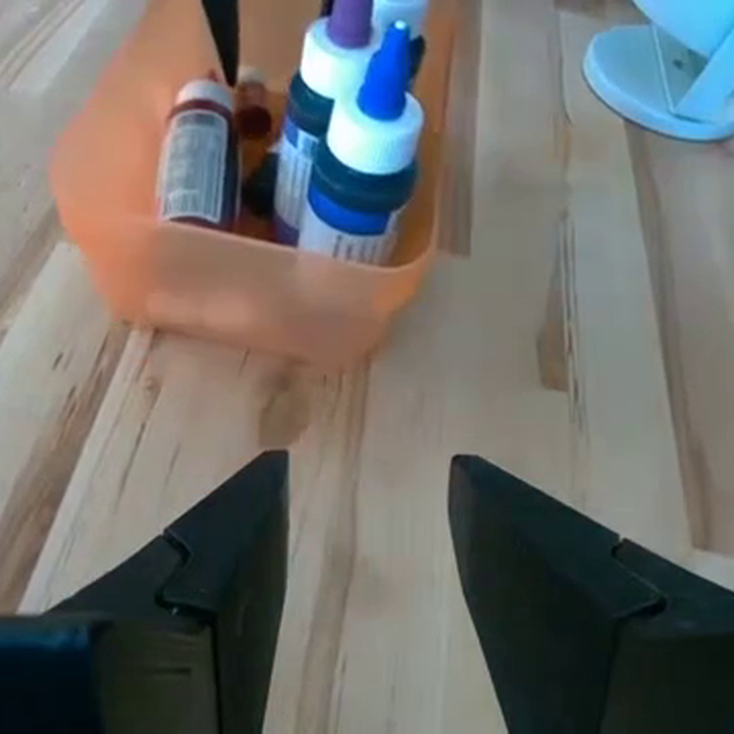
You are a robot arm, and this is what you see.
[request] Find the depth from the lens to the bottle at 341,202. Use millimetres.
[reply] 213 mm.
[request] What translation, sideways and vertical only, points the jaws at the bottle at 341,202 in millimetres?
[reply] 4 mm left / 35 mm up.
